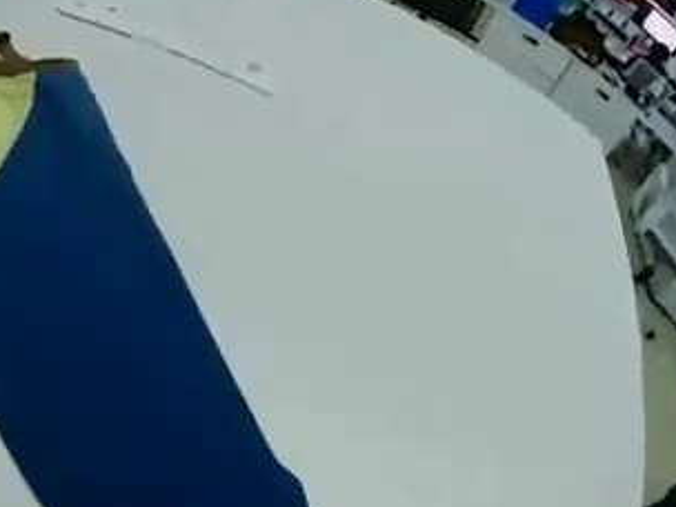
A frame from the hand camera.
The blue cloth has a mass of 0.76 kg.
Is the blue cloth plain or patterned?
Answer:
Plain, solid blue
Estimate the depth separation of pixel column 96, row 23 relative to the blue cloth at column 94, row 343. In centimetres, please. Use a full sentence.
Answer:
Along the depth axis, pixel column 96, row 23 lies beyond the blue cloth at column 94, row 343 by 22.9 cm.
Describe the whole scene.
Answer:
A large white tabletop fills most of the view, with a dark blue piece of cloth lying on its left side and something yellow beside it at the edge. A long thin strip lies near the top of the table. Beyond the table are white drawers with a cluttered top and part of a pale floor.
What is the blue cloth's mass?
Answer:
The blue cloth's mass is 0.76 kg.
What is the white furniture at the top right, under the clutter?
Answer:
It is a white cabinet with drawers that have dark handles.
